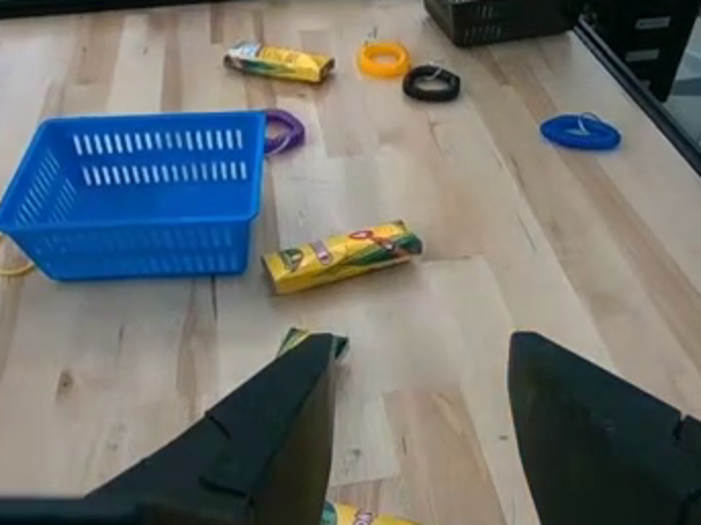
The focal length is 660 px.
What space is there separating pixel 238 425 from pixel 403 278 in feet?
1.155

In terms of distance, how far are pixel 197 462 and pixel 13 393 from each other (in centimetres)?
34.9

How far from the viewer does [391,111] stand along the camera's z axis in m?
0.556

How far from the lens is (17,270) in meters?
0.430

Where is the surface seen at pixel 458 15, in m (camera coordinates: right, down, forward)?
(0.101, -0.231, 0.609)

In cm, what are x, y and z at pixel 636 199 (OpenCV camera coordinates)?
(20.6, -4.6, 46.9)

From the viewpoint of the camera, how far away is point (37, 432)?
34.9 cm

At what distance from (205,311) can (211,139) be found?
131 millimetres

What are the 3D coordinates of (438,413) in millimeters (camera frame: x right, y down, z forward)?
(47, 80, 353)

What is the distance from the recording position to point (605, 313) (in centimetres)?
39.6

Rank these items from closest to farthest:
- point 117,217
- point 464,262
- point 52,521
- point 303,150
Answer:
point 52,521, point 464,262, point 117,217, point 303,150

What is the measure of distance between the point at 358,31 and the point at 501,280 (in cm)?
35.3

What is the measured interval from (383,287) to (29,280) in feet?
0.736

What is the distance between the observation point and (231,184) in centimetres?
48.0

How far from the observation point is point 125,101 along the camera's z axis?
1.880 feet

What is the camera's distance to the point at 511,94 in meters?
0.571

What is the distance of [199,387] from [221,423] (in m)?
0.306

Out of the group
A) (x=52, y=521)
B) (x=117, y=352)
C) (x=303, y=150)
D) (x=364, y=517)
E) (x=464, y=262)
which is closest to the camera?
(x=52, y=521)

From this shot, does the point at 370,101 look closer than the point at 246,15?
Yes

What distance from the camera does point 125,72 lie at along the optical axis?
23.89 inches

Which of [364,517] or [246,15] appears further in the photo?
[246,15]

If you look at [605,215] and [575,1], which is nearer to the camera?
[605,215]

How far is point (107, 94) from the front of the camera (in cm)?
57.9
